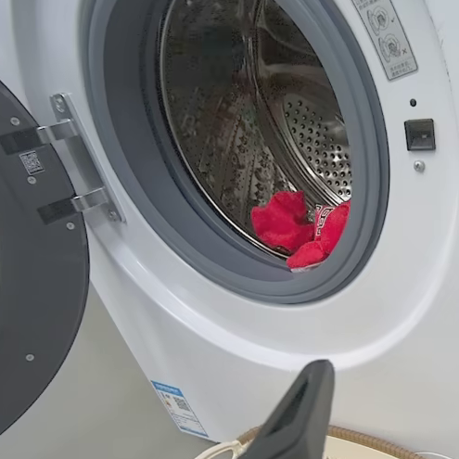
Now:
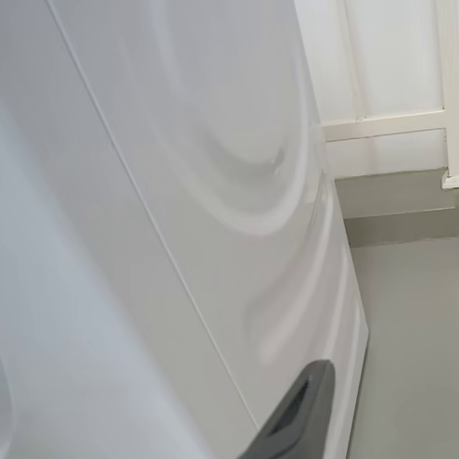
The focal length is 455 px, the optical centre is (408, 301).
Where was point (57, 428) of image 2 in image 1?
[446, 329]
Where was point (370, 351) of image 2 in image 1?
out of view
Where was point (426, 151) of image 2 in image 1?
out of view
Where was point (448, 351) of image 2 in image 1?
out of view
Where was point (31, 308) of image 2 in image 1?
out of view
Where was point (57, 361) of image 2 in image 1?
out of view
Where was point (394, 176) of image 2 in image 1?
out of view
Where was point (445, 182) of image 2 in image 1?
out of view
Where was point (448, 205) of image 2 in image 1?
out of view
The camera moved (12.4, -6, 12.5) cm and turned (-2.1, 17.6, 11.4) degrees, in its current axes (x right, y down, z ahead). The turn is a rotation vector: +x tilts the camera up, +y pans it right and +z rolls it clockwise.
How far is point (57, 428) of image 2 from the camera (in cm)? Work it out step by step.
In image 1: (446, 329)
Lens distortion: too large to triangulate
Depth by eye: about 26.7 cm
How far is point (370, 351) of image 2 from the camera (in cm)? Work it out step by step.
In image 1: out of view, so can't triangulate
Depth by eye: about 74.3 cm
